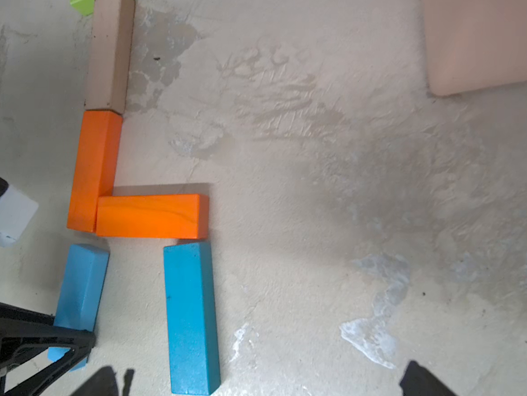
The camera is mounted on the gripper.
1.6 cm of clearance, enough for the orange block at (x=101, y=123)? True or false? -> False
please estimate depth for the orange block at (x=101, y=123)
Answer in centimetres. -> 24.0 cm
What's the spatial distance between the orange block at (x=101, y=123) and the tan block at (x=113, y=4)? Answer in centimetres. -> 9.3 cm
